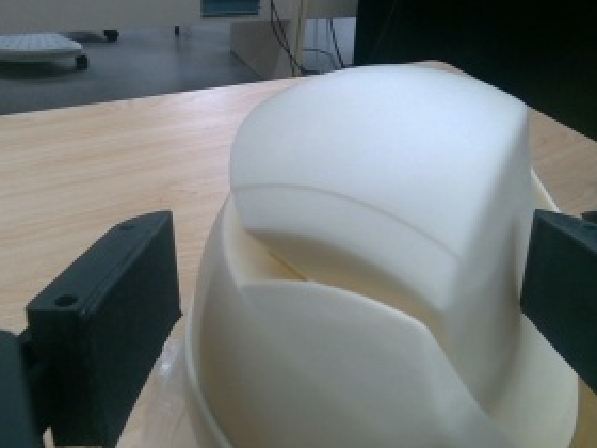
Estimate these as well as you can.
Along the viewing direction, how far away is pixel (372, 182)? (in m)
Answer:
Approximately 0.10 m.
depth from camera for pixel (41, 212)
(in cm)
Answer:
Estimated at 35 cm.
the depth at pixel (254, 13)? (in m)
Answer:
The depth is 1.59 m.
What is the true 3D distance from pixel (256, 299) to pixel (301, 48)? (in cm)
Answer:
Estimated: 181 cm.
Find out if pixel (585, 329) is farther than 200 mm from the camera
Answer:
nope
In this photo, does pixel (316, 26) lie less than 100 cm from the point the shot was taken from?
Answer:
nope
